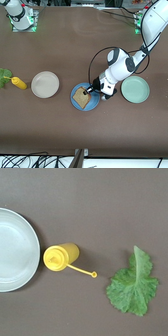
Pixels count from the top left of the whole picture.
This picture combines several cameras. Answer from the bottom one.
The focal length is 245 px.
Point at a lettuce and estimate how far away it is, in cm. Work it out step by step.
Position in the image: (133, 286)
Edge pixels: (119, 309), (151, 261)
Apparent size = √((151 − 119)² + (309 − 261)²) = 58 px
Actual size ≈ 14.2 cm
Distance from the camera = focal length × actual size / apparent size = 245 × 14.2 / 58 = 60.0 cm
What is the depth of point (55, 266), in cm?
44.5
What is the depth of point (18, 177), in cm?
57.0
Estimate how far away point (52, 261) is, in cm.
44.8
